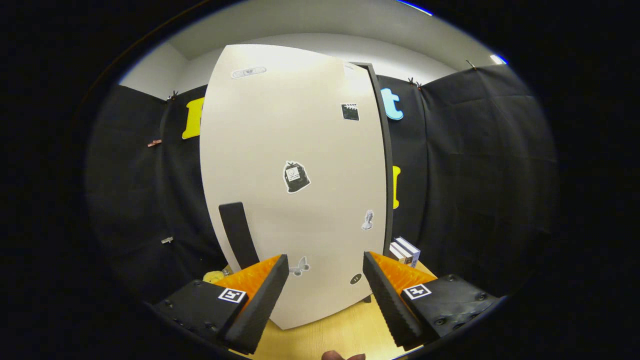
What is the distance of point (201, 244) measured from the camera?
70.7cm

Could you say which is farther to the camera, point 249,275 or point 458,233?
point 458,233

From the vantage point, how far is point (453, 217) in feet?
2.550

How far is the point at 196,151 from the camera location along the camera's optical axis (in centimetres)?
70.1

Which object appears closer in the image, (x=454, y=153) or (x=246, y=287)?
(x=246, y=287)

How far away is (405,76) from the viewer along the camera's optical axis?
0.861 metres

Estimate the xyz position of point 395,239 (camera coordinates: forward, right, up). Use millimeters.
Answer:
(614, 304, -256)

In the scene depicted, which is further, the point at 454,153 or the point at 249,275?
the point at 454,153

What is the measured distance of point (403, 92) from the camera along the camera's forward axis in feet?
2.805

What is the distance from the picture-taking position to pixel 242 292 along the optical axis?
0.075 metres

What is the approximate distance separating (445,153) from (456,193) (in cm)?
29.6

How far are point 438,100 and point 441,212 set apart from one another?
866mm

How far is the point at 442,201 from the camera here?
2.815ft

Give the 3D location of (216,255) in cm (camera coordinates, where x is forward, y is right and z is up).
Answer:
(73.8, -63.2, -46.7)

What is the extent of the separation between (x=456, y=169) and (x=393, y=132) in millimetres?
479

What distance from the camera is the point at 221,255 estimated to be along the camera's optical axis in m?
0.745

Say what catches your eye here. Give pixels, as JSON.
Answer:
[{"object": "tall cream shoe cabinet door", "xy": [295, 150]}, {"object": "light wooden table", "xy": [340, 330]}, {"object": "black vertical handle", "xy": [238, 233]}]

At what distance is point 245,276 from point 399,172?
0.990 m
